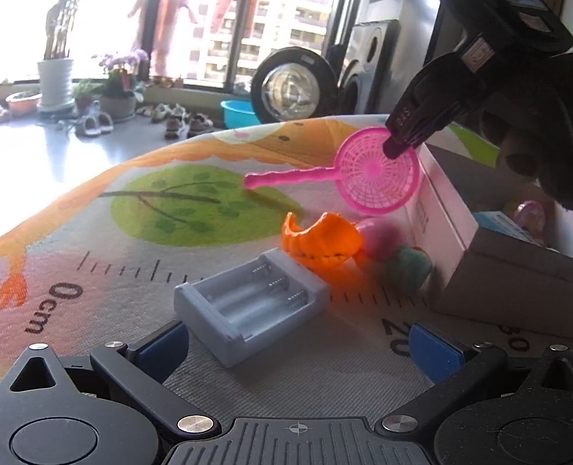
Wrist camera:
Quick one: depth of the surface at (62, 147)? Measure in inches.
It's 64.7 in away.

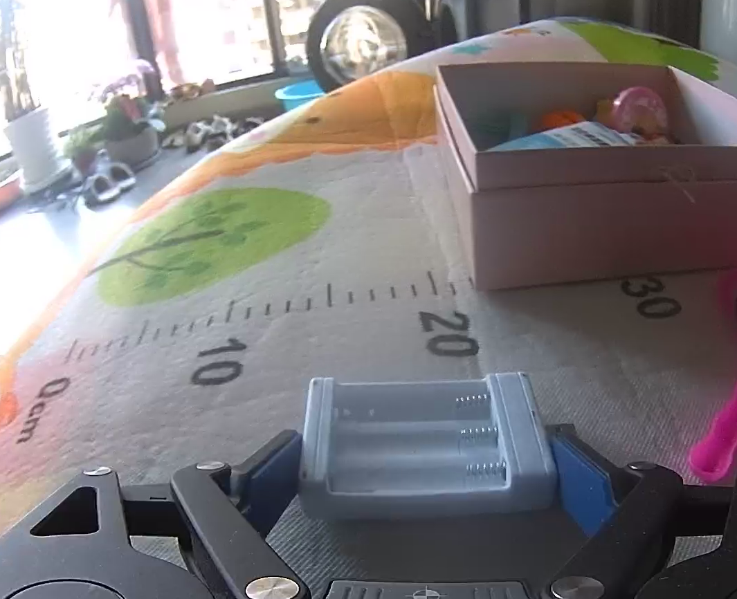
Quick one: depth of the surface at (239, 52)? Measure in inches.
It's 94.3 in away.

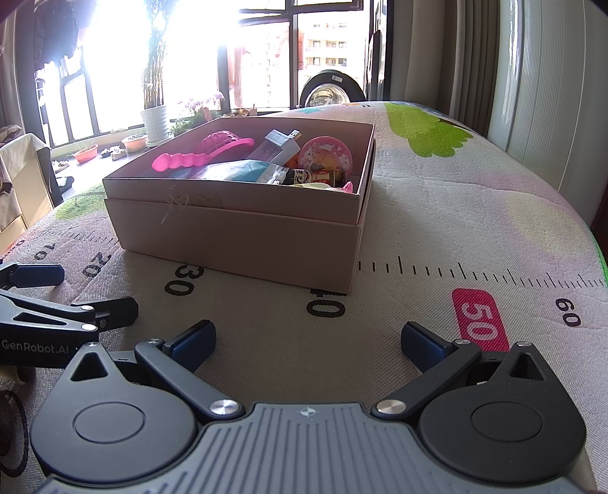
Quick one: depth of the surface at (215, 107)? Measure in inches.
It's 88.9 in away.

